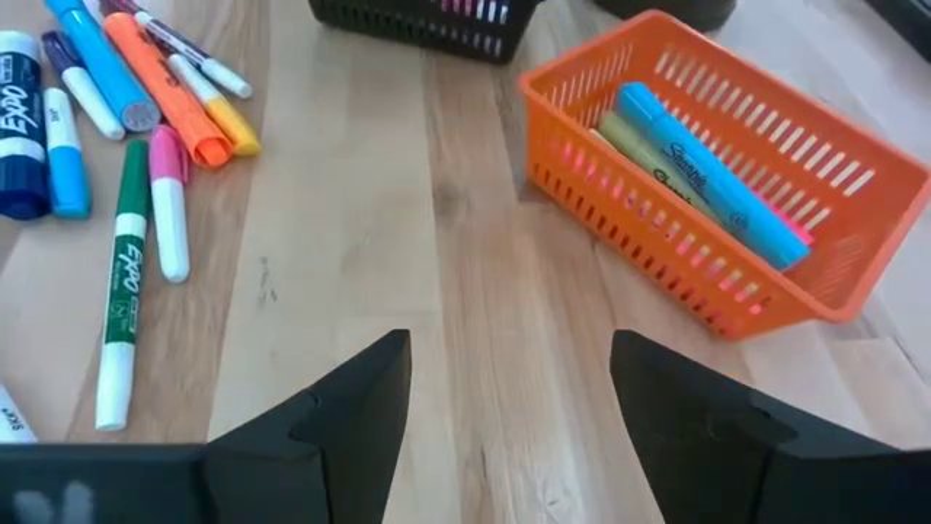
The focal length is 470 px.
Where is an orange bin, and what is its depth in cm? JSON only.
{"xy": [822, 169], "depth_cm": 22.7}
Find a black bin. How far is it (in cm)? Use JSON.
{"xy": [467, 28], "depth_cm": 28.0}
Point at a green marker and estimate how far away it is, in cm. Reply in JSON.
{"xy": [118, 355], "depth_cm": 16.6}
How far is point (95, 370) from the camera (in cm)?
17.2
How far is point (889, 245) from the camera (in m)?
0.17
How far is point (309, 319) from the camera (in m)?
0.19
